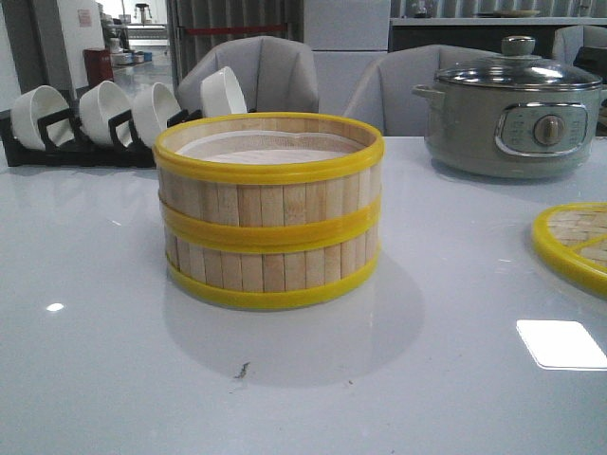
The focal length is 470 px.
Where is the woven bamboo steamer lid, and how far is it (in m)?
(570, 240), 0.468 m
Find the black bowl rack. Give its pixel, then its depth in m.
(63, 141), 0.847 m
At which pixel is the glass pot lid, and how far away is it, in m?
(518, 64), 0.697 m
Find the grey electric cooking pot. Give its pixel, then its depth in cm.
(477, 132), 66.5 cm
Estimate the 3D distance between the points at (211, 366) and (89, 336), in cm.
10.9
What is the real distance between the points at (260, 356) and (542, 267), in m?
0.298
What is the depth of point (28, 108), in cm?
75.2
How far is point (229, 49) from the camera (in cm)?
159.5
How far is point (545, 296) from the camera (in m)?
0.423
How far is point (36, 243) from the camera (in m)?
0.525
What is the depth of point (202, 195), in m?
0.374
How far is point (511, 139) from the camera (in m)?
0.639
